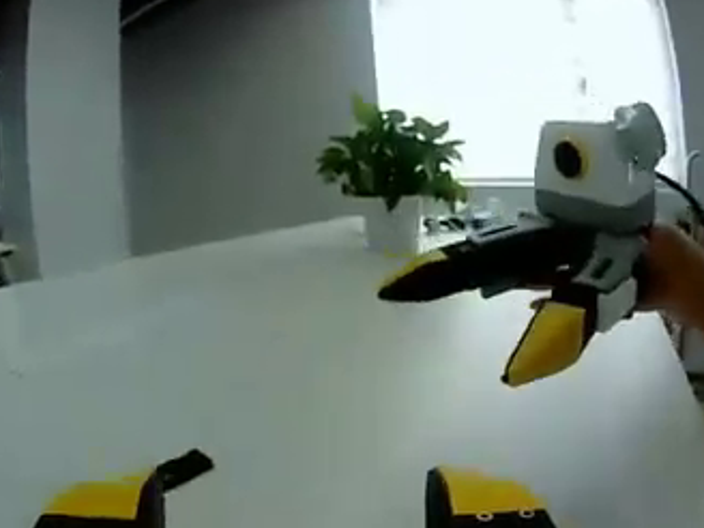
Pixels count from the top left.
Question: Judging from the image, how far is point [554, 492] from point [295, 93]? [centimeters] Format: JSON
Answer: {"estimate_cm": 284.0}

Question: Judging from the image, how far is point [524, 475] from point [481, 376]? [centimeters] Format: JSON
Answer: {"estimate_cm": 14.7}

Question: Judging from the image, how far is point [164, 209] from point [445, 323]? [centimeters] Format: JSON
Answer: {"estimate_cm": 330.7}

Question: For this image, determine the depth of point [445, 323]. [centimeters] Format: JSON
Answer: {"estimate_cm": 53.5}

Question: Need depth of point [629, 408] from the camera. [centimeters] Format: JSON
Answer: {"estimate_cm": 29.8}

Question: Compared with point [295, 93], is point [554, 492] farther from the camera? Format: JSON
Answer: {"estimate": false}

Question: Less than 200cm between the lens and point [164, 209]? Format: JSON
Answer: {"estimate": false}

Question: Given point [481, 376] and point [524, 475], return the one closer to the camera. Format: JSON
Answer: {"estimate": "point [524, 475]"}

